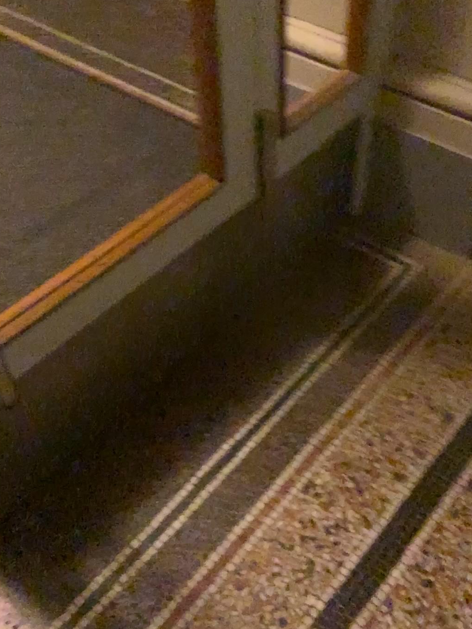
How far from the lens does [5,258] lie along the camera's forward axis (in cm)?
190

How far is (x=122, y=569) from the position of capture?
4.47 feet

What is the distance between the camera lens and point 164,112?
7.61ft

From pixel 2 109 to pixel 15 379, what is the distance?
4.75ft

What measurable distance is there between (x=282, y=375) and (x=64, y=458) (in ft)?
1.62

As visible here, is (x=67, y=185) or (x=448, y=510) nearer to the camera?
(x=448, y=510)

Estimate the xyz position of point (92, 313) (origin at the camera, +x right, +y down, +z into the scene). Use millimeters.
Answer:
(-255, -2, 1304)

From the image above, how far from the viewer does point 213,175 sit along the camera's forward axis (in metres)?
1.63

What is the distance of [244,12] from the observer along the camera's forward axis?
1214mm

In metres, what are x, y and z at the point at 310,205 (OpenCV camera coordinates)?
(0.17, -0.25, 1.71)

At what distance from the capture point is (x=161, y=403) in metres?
1.60

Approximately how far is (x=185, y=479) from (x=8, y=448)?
1.16 feet

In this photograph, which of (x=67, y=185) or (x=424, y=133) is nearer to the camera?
(x=424, y=133)

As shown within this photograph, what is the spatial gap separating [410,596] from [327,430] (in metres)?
0.36

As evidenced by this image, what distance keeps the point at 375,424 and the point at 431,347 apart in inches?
9.8

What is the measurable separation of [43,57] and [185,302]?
152 cm

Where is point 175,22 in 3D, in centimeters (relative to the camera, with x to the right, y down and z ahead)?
(-23, -111, 274)

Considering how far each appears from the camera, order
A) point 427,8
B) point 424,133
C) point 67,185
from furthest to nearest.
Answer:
point 67,185, point 424,133, point 427,8

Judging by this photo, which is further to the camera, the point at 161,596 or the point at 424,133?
the point at 424,133

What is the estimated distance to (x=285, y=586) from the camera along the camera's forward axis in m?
1.33

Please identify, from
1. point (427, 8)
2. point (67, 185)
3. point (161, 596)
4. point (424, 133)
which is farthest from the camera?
point (67, 185)

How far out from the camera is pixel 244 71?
1291 millimetres

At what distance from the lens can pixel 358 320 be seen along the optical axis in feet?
5.68
